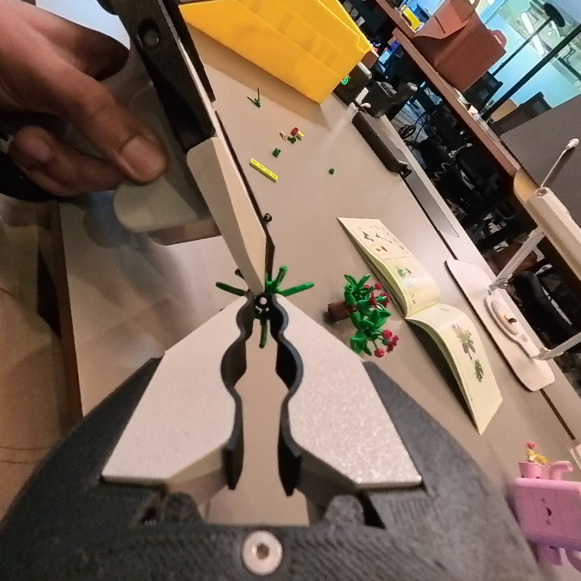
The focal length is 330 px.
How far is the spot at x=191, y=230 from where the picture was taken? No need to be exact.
17 cm
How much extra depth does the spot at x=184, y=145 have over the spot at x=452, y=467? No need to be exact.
6 cm
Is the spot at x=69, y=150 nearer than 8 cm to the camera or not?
no
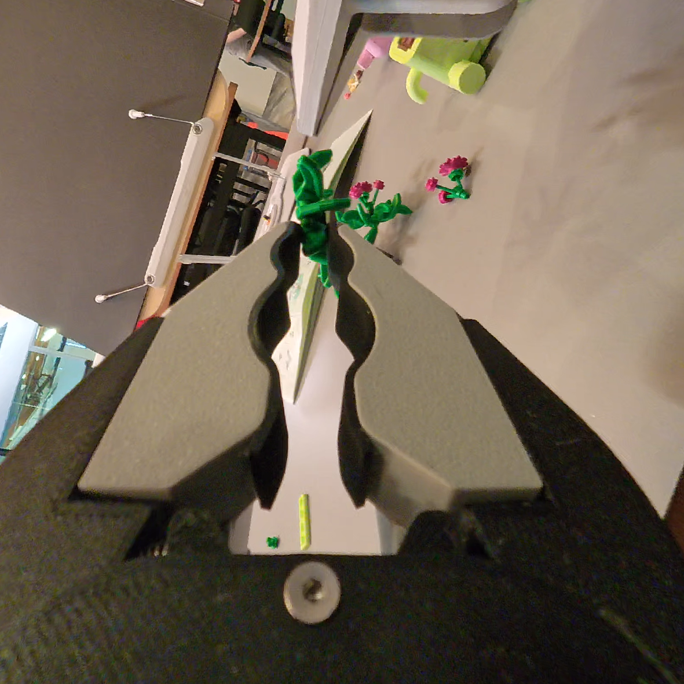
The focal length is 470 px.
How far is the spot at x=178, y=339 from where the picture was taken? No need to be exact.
9 cm
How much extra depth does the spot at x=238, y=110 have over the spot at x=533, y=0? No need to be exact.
171 cm
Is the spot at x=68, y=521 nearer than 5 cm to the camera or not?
no
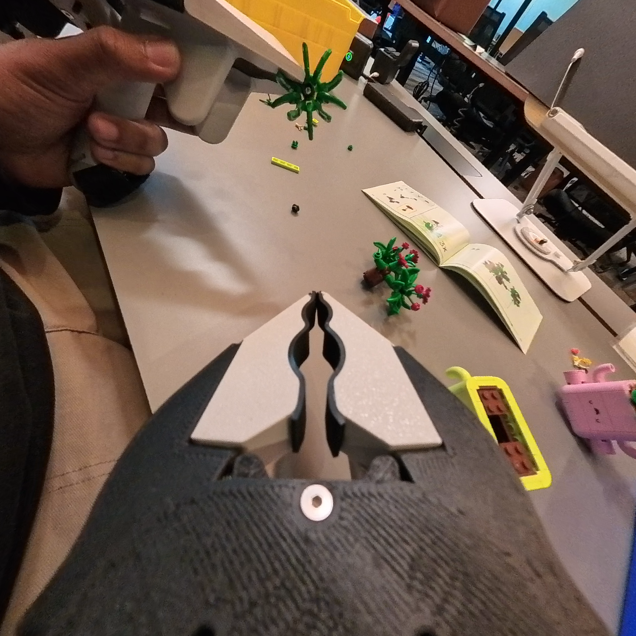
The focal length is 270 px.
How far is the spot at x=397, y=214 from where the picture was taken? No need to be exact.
32 cm
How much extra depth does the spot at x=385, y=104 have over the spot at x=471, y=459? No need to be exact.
47 cm
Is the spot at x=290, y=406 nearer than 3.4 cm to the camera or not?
no
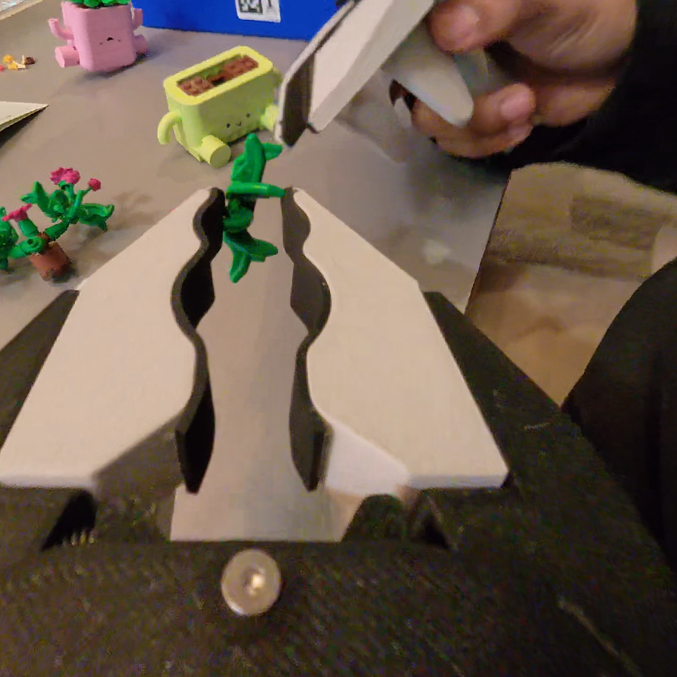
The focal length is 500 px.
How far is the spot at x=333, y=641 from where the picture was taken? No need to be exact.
5 cm
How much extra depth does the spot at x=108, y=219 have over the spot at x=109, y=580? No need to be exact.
21 cm
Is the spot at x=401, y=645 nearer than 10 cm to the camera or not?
yes
